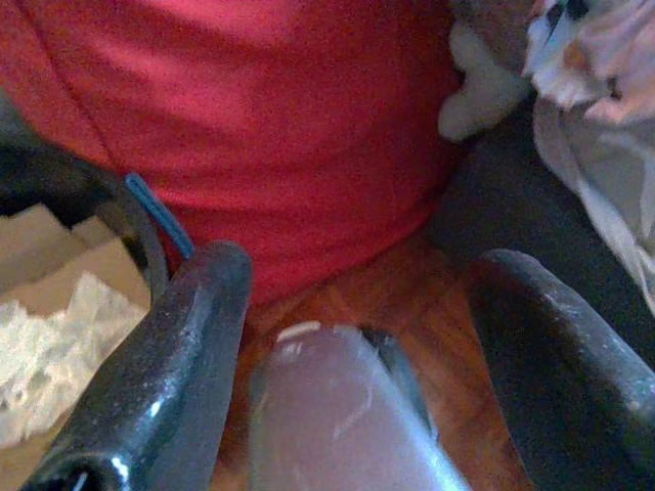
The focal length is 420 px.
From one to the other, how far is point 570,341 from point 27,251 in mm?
445

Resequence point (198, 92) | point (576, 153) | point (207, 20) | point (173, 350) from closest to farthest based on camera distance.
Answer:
point (173, 350) → point (207, 20) → point (198, 92) → point (576, 153)

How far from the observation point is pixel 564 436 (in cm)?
6.4

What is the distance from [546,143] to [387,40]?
0.17m

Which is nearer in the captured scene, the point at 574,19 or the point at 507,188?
the point at 574,19

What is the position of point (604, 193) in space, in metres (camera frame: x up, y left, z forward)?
(0.043, -0.228, 0.339)

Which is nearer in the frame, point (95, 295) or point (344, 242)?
point (95, 295)

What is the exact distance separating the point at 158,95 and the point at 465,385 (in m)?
0.46

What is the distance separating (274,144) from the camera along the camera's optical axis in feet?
1.12

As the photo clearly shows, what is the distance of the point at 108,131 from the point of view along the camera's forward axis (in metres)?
0.27

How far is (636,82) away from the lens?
24.1cm

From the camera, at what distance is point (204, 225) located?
0.37 meters

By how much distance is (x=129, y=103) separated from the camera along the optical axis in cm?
25.3

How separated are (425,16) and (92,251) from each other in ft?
1.26

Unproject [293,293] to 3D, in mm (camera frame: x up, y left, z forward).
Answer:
(-63, 46, 544)

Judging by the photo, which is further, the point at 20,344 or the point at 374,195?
the point at 374,195

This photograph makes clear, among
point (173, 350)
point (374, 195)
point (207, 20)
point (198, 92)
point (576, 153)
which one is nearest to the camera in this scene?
point (173, 350)

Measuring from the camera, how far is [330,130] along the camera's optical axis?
37.4 cm

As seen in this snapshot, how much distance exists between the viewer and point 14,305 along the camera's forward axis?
1.260 ft

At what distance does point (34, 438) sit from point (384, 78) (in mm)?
436

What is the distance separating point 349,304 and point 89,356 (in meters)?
0.30

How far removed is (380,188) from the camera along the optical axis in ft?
1.59

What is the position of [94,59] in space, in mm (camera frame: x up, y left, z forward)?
(101, 127, 223)
